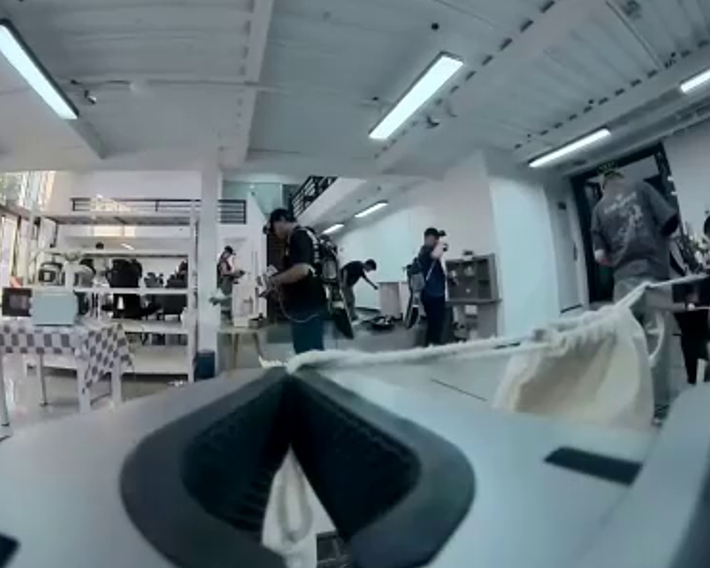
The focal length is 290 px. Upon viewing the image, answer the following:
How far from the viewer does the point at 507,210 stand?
4066 mm

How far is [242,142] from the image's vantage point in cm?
285.2

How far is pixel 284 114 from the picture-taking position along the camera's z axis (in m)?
2.640

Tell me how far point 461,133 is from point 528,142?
1.310 meters

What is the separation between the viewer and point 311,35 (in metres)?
1.637

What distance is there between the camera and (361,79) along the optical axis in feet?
7.357

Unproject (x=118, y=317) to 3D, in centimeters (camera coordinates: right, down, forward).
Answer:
(-294.5, 56.6, 293.8)

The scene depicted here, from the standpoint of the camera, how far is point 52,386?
1.828m

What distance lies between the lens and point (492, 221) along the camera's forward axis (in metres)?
3.976

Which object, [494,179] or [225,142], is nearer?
[225,142]

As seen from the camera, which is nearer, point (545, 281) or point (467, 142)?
point (467, 142)

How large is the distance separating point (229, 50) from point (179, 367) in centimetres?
306.2

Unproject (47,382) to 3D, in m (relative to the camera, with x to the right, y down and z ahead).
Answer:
(-2.898, 1.183, 1.852)

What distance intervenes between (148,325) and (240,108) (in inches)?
99.14

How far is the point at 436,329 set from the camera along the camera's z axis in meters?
3.793

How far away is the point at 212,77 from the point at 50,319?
2324 mm

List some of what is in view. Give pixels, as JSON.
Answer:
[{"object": "bag", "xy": [584, 367]}, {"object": "white drawstring", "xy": [444, 352]}]

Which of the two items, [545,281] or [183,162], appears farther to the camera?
[545,281]
